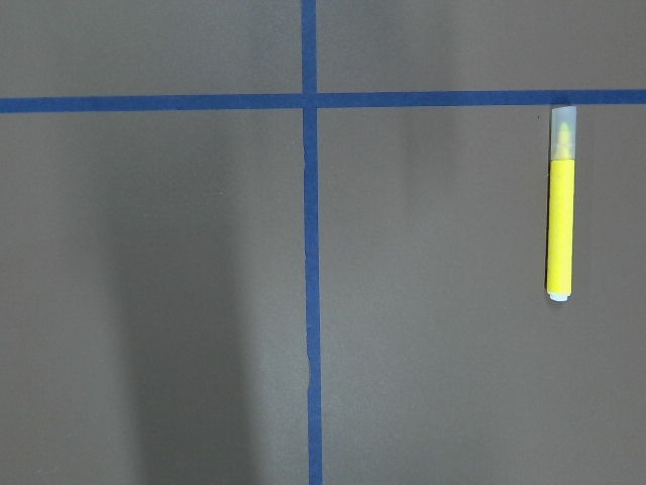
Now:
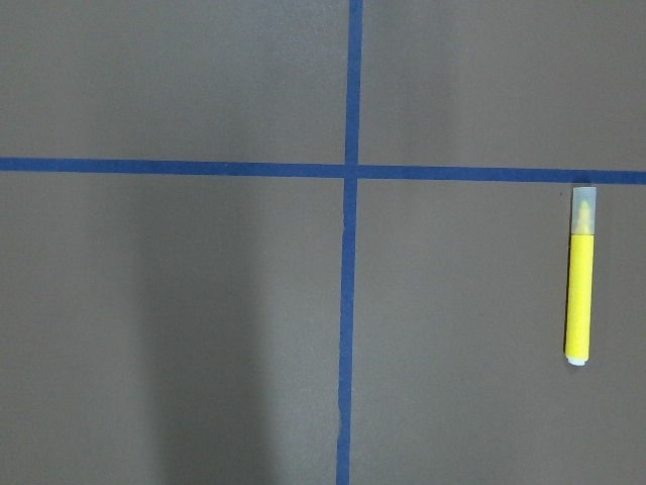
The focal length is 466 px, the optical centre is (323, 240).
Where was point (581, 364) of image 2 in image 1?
[564, 299]
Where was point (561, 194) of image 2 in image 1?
[539, 117]
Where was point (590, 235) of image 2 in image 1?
[571, 160]
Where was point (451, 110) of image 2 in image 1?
[417, 28]
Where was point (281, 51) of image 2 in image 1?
out of view
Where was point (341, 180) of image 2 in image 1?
[300, 110]
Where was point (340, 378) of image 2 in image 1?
[308, 325]
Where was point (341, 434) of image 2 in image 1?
[312, 384]
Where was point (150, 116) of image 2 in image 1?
[86, 47]
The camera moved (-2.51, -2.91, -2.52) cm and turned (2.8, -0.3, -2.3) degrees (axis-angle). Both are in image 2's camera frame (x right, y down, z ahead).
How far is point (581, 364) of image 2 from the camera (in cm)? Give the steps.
Match in image 1: (564, 299)
Lens distortion: small
Corrected for the turn = (564, 299) rotated by (-2.8, 0.3, 2.3) degrees = (566, 332)
Parallax in y = 332 - 364 = -32 px
Pixels from centre = 332 - 240 = 92 px
Depth = (focal length * move down - pixels from centre * move ahead) / parallax = (466 * (-2.91) - 92 * (-2.52)) / (-32) = (-1356.06 - (-231.84)) / (-32) = -1124.22 / (-32) = 35.1 cm
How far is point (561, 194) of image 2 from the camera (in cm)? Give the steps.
Match in image 1: (539, 117)
Lens distortion: small
Corrected for the turn = (539, 117) rotated by (-2.8, 0.3, 2.3) degrees = (544, 149)
Parallax in y = 149 - 194 = -45 px
Pixels from centre = 149 - 240 = -91 px
Depth = (focal length * move down - pixels from centre * move ahead) / parallax = (466 * (-2.91) - (-91) * (-2.52)) / (-45) = (-1356.06 - 229.32) / (-45) = -1585.38 / (-45) = 35.2 cm
